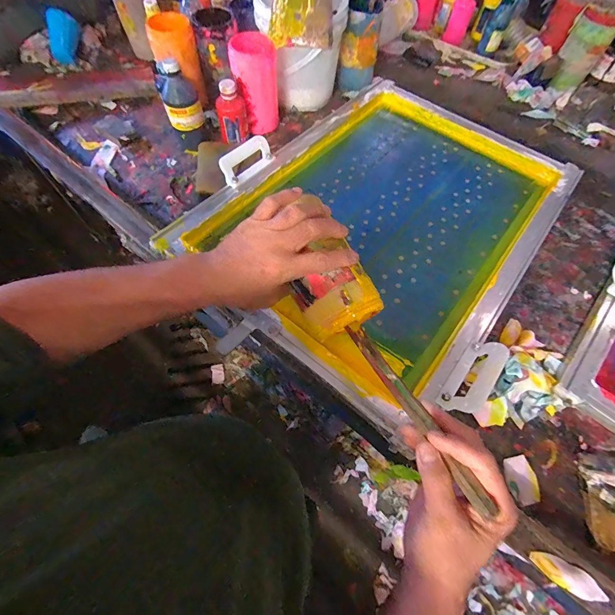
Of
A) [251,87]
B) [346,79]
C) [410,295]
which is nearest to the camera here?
[410,295]

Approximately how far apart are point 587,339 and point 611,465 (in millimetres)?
190

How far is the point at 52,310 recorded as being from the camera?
12.53 inches

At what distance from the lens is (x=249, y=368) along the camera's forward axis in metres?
1.502

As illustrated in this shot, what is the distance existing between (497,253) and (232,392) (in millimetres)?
1210

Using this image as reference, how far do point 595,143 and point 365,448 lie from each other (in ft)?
4.022

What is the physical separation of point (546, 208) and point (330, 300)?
1.909 feet

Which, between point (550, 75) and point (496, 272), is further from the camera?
point (550, 75)

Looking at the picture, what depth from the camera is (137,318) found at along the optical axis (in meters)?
0.346

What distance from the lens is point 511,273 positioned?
22.65 inches

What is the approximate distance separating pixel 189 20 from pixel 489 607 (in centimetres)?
199.2

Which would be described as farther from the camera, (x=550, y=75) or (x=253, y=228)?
(x=550, y=75)

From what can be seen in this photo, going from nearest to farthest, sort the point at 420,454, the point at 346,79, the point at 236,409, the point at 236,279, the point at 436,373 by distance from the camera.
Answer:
the point at 420,454 → the point at 236,279 → the point at 436,373 → the point at 346,79 → the point at 236,409

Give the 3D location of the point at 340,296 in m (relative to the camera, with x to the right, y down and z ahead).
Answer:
(0.037, -0.012, 0.359)

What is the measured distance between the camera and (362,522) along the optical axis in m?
1.253

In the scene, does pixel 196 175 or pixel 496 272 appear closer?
pixel 496 272

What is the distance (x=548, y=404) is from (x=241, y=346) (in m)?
1.233

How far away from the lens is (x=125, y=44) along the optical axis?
915 mm

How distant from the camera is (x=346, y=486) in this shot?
52.31 inches

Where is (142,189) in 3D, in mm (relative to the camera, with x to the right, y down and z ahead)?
(-354, -253, 702)

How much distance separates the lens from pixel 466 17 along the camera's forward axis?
967 mm

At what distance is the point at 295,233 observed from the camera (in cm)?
34.9

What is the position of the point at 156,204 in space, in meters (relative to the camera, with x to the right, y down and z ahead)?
(-0.321, -0.218, 0.692)
